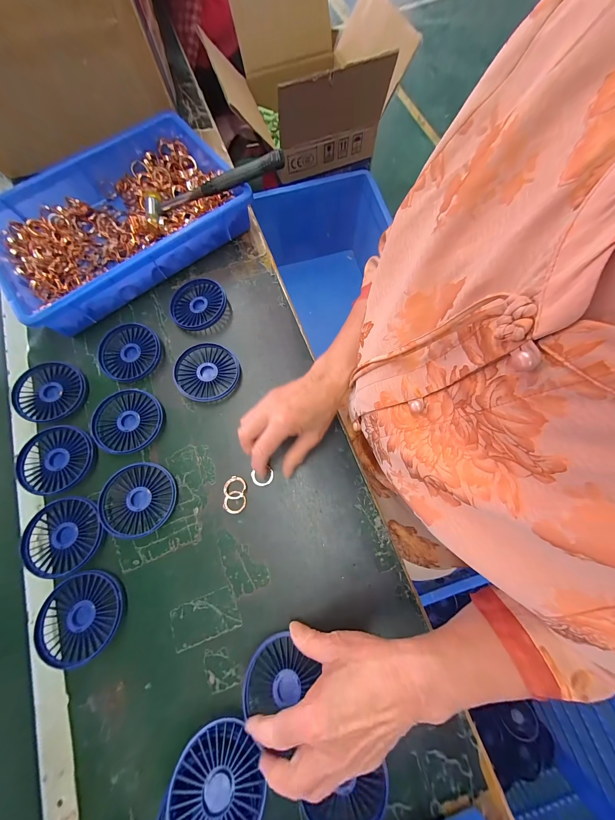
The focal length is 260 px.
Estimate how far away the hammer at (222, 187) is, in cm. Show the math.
Edge pixels: (146, 213), (284, 161)
Actual size parallel to the image plane ≈ 22.5 cm
Apparent size = sqrt((284 - 146)^2 + (213 - 161)^2) = 147 px
Depth = focal length * actual size / apparent size = 260 * 22.5 / 147 = 39.8 cm
